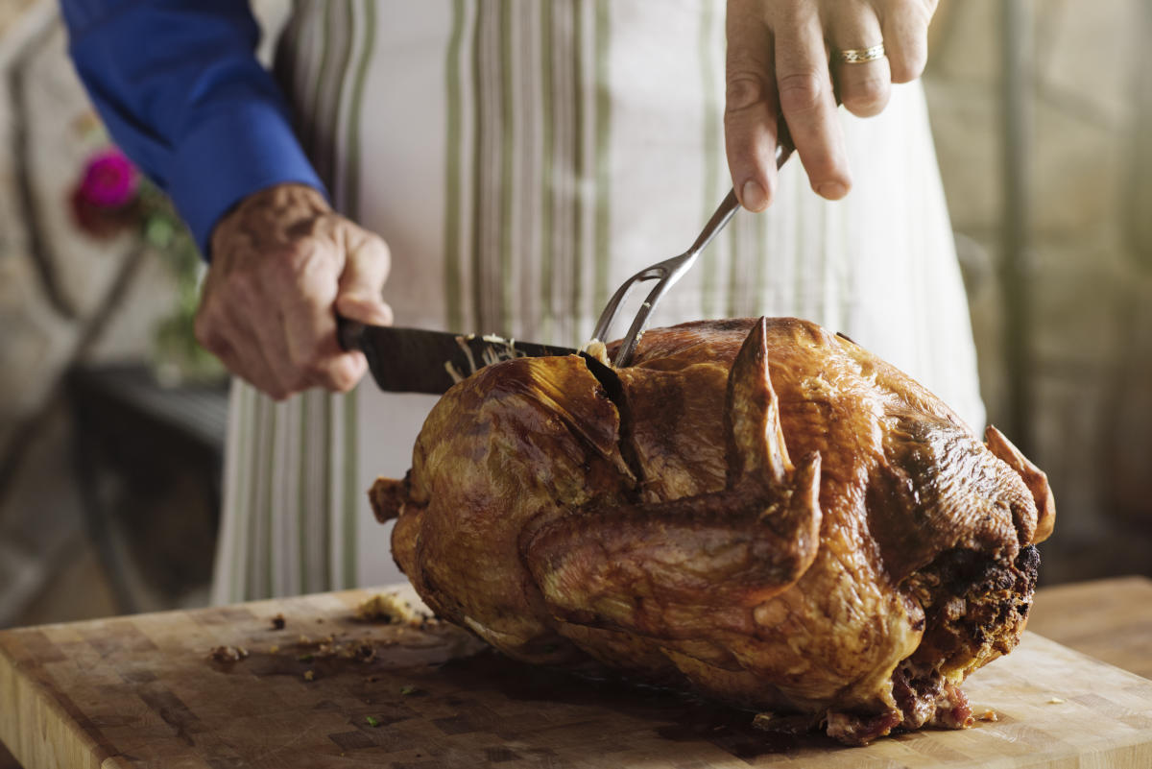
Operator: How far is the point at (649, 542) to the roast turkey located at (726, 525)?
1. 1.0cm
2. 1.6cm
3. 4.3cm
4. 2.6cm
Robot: 3
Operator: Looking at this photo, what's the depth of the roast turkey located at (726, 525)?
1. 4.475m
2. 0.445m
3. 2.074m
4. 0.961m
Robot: 4
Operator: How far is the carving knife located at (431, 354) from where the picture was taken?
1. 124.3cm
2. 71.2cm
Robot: 1
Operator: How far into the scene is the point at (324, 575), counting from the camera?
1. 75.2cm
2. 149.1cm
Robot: 2
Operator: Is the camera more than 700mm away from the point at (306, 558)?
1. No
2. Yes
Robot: 2
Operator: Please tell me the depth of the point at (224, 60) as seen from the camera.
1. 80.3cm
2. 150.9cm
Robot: 2
